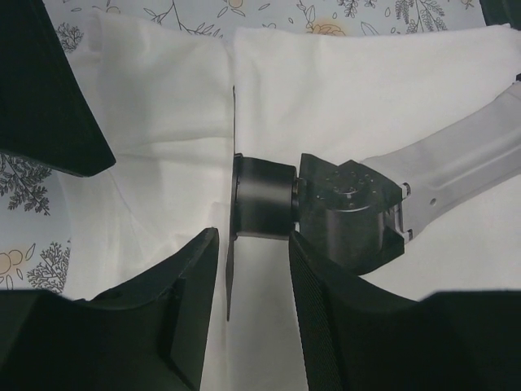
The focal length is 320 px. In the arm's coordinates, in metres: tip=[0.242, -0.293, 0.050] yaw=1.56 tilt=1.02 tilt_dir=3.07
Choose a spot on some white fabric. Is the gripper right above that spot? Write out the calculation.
White fabric: at (337, 99)
Where the gripper would land: (250, 237)
Offset right in the picture ≈ 0.049 m
Offset up in the picture ≈ 0.077 m
Picture right, in the arm's axes = (cos(yaw), sin(yaw)) = (cos(1.56), sin(1.56)) = (0.011, 1.000)
Picture up, in the arm's axes = (-sin(yaw), cos(yaw)) = (-1.000, 0.011)
Move = offset right * picture right + offset up * picture up = 0.049 * (0.011, 1.000) + 0.077 * (-1.000, 0.011) = (-0.076, 0.050) m
New position = tip + move = (0.242, -0.293) + (-0.076, 0.050) = (0.166, -0.243) m
Length of the move = sqrt((-0.076)^2 + 0.050^2) = 0.091 m
Lined up (within 0.02 m)? 0.091 >= 0.02, so no
